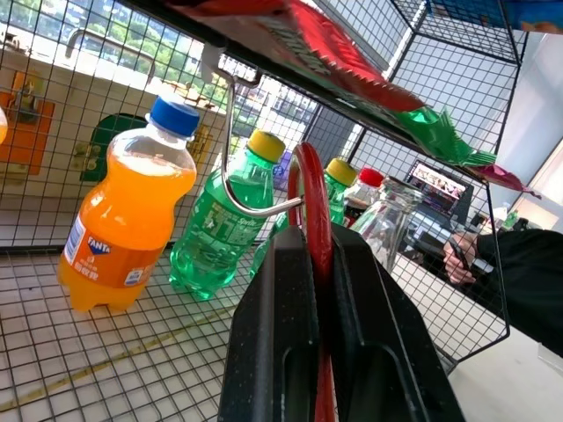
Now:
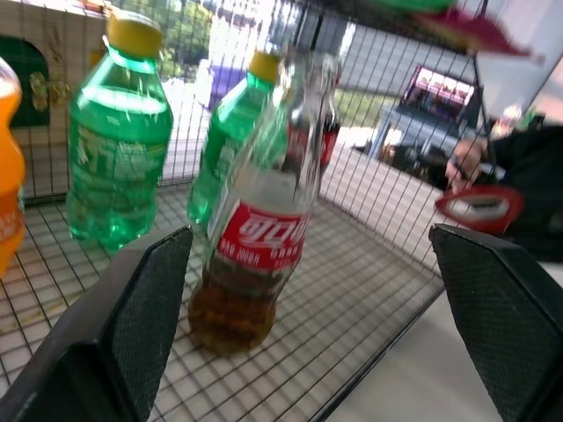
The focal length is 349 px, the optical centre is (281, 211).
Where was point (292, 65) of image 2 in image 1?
[390, 191]
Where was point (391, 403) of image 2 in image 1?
out of view
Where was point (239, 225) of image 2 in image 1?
hidden
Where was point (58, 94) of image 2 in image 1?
hidden
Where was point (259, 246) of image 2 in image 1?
hidden
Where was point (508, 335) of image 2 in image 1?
on the gripper
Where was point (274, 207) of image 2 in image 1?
hidden
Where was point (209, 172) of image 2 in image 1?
hidden
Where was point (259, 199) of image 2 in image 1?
hidden
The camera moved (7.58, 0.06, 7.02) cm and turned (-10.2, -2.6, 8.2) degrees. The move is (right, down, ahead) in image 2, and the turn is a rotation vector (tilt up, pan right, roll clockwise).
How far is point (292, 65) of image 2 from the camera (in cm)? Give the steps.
In image 1: (390, 191)
Lens distortion: small
Corrected for the turn = (390, 191) rotated by (10.2, 2.6, -8.2) degrees = (403, 109)
Parallax in x = 403 - 292 = 111 px
Pixels from centre = 403 - 281 = 122 px
Depth = (focal length · move right - pixels from centre · move ahead) / parallax = (349 · 7.58 - 122 · 7.02) / 111 = (2645.42 - 856.44) / 111 = 1788.98 / 111 = 16.1 cm
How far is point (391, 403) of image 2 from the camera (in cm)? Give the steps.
In image 1: out of view, so can't triangulate
Estimated depth ≈ 22.9 cm
